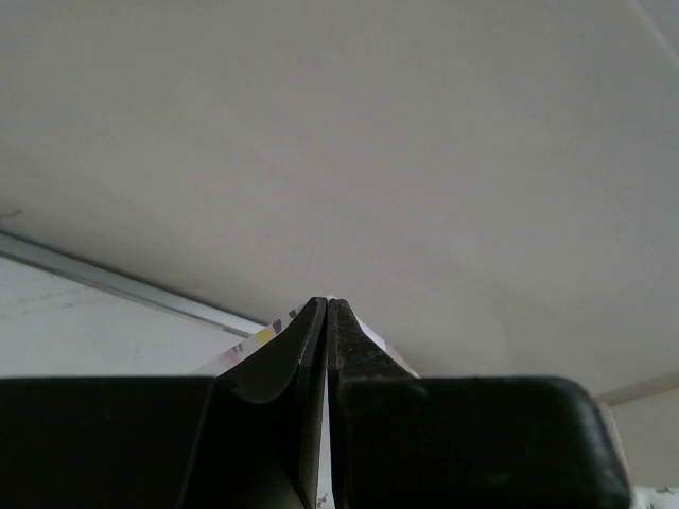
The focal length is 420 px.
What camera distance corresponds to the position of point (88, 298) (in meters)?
0.517

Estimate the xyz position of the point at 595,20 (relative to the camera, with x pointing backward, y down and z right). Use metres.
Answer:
(-0.259, -0.151, 0.160)

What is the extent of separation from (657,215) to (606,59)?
19.5cm

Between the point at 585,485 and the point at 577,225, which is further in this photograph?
the point at 577,225

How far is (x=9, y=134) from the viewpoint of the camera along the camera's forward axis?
0.369 m

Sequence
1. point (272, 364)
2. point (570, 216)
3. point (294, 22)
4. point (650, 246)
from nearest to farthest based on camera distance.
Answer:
point (272, 364)
point (294, 22)
point (570, 216)
point (650, 246)

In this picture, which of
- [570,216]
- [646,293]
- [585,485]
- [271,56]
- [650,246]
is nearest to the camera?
[585,485]

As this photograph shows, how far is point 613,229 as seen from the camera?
0.416 meters

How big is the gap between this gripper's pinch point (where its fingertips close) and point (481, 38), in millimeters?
227

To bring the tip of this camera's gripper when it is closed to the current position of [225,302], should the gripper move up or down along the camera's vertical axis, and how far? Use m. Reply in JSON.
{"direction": "down", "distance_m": 0.045}

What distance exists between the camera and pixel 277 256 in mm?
494

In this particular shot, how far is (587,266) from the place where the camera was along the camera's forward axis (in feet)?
1.542

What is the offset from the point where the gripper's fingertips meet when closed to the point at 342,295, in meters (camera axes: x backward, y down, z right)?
(-0.410, 0.031, 0.005)

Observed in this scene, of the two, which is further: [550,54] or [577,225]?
[577,225]

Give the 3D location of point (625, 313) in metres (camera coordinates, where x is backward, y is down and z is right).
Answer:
(-0.547, 0.070, 0.377)

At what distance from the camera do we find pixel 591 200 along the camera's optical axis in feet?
1.267

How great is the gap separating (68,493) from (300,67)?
0.312 meters

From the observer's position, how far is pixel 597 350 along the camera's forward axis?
64.3cm

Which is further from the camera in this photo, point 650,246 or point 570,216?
point 650,246

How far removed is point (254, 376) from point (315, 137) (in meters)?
0.299

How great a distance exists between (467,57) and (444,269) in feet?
0.854

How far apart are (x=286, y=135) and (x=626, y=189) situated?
307 millimetres

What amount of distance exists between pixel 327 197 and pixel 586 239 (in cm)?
27.3

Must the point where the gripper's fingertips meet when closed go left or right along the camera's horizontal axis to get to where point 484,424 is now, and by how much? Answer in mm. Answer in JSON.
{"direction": "right", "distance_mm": 16}

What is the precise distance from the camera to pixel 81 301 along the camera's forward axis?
0.511m

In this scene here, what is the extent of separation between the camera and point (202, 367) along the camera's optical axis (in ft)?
1.815

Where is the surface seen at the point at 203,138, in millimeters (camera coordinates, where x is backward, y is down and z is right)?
(-358, -106, -121)
